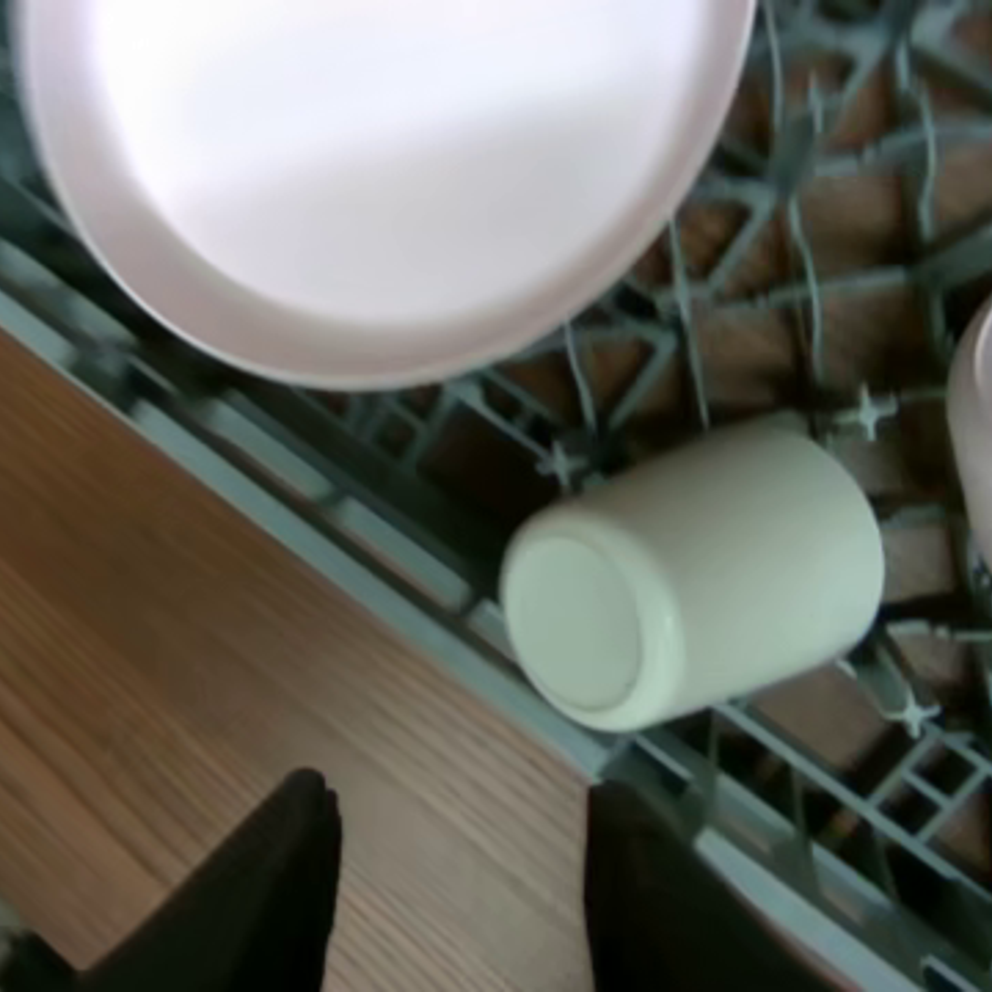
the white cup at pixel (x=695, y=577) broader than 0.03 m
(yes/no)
yes
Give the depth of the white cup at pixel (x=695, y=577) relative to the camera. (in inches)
around 8.3 in
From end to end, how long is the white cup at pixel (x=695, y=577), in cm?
around 10.1 cm
